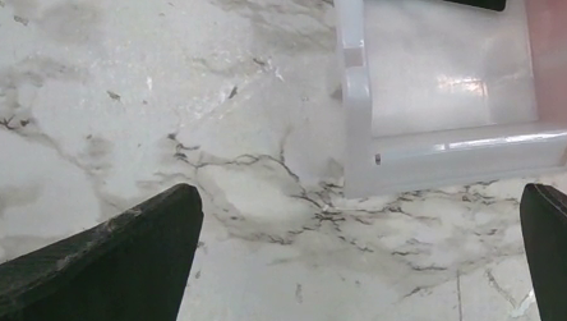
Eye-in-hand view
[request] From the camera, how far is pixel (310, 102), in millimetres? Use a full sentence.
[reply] From the lens, pixel (310, 102) is about 278 mm away.
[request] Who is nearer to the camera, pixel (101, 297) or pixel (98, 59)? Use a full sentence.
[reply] From the camera's viewpoint, the closer of pixel (101, 297) and pixel (98, 59) is pixel (101, 297).
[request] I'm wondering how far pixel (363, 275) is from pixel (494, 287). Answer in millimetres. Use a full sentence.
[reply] Going straight from pixel (494, 287) to pixel (363, 275) covers 70 mm.
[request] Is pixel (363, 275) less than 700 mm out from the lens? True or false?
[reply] true
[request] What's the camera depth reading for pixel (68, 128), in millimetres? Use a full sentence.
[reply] Judging by eye, pixel (68, 128) is 281 mm from the camera.
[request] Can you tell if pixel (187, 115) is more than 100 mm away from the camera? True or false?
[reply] true
